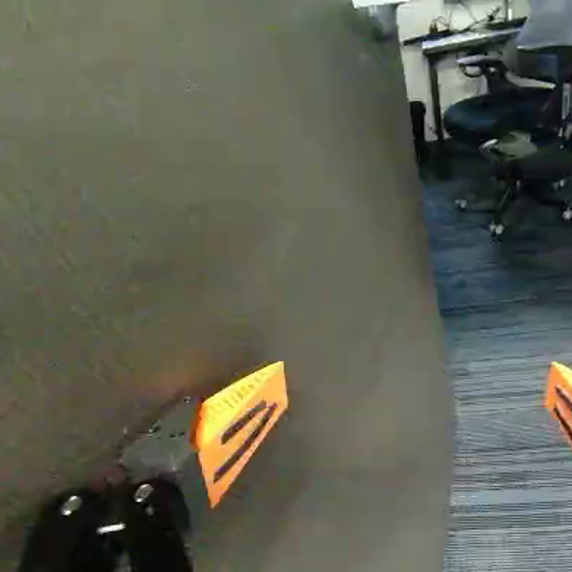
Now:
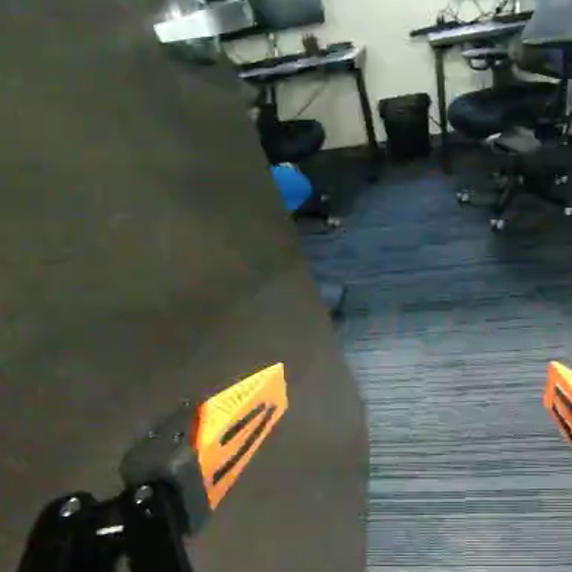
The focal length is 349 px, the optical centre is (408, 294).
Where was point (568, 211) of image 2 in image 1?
[567, 214]
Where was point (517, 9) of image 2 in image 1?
[509, 16]
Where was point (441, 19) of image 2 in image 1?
[433, 28]
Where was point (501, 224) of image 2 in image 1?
[500, 229]
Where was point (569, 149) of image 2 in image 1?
[566, 153]
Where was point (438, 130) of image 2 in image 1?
[434, 138]
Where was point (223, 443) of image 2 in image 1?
on the gripper
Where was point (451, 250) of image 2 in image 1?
[451, 257]
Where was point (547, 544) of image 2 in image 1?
[561, 559]
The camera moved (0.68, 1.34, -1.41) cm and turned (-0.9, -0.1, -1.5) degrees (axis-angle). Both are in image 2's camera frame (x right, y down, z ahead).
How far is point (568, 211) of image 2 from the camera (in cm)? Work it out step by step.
Match in image 1: (567, 214)
Lens distortion: small
Without the rotation = (567, 214) rotated by (0.9, 0.1, 1.5) degrees = (570, 212)
Shift in x = 570 - 568 = 2 px, too small to triangulate
Depth ~ 178.0 cm
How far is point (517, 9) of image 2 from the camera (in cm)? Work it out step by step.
Match in image 1: (509, 16)
Lens distortion: small
Without the rotation = (509, 16) rotated by (0.9, 0.1, 1.5) degrees = (518, 10)
Shift in x = 518 - 517 = 1 px, too small to triangulate
Depth ~ 219.6 cm
